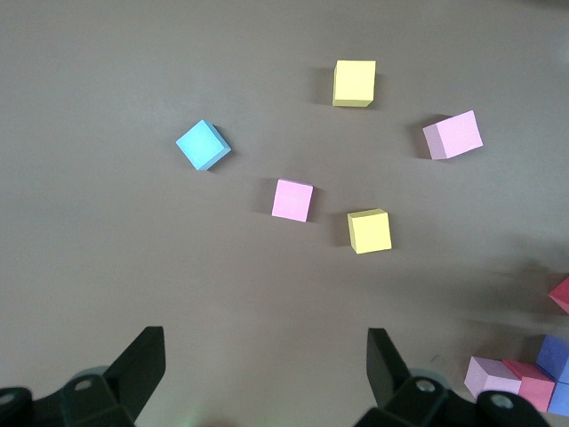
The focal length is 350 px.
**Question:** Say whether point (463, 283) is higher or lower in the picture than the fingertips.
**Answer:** higher

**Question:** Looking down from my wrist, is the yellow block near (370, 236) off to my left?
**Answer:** no

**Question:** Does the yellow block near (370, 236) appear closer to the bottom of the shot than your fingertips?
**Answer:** no

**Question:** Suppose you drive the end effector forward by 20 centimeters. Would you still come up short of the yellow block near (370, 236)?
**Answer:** yes

